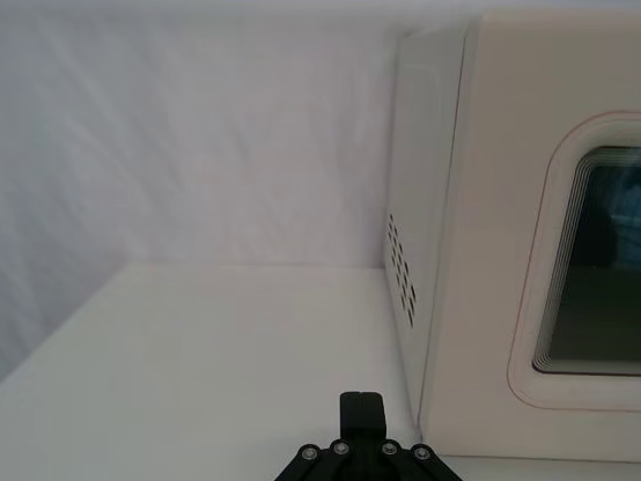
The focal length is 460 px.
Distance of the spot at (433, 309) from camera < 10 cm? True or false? False
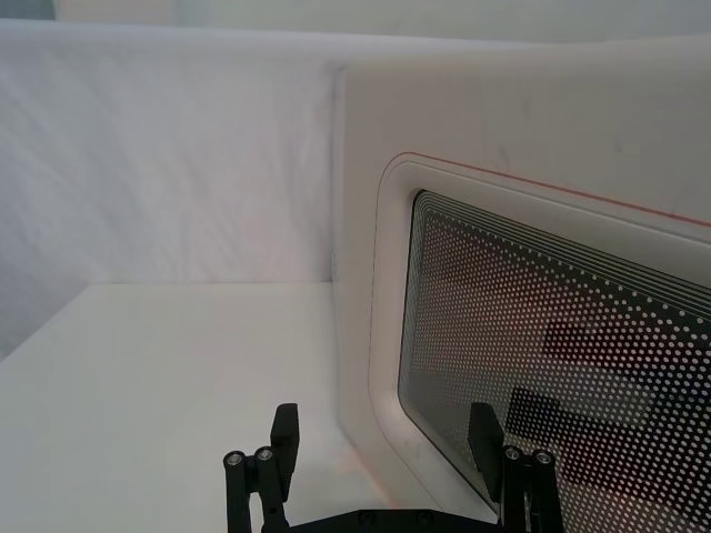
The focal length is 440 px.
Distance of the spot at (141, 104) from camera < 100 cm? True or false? True
